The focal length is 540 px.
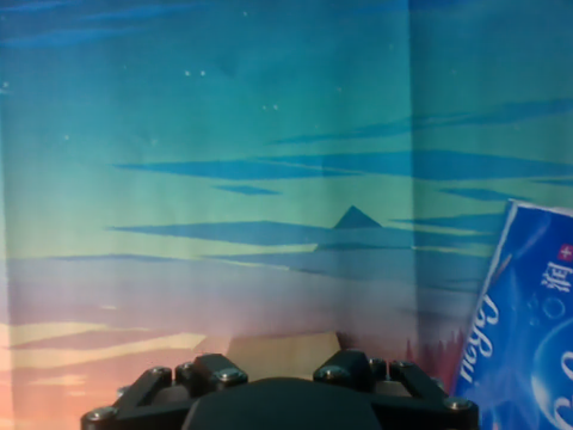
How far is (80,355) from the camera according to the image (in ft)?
0.961

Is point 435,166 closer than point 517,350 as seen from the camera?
No

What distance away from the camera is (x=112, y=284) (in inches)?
11.45

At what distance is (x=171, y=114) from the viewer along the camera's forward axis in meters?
0.286

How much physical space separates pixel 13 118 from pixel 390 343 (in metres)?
0.234

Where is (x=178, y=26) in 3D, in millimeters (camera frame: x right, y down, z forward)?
(-57, -99, 283)

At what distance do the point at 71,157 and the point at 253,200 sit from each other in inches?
3.88

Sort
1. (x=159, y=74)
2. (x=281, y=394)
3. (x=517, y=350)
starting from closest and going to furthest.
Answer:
1. (x=281, y=394)
2. (x=517, y=350)
3. (x=159, y=74)

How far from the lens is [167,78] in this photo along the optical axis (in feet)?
0.933

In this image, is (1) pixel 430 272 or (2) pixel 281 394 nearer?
(2) pixel 281 394

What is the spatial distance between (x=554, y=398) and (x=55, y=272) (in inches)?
10.22

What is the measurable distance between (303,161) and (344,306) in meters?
0.082

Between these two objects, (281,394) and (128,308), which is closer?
(281,394)

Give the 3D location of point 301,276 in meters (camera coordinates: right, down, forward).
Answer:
(0.008, 0.034, 0.294)

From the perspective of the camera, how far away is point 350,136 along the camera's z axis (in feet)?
0.951

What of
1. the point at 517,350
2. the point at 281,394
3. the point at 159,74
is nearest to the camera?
the point at 281,394

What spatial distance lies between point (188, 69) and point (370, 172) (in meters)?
0.112

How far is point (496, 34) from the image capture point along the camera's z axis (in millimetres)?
289

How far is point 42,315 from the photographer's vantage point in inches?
11.45

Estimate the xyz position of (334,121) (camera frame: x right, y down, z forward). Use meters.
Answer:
(0.026, -0.050, 0.289)

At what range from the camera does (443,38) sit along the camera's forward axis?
11.34 inches

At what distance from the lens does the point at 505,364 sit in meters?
0.267

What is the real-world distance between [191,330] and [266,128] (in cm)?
11.7
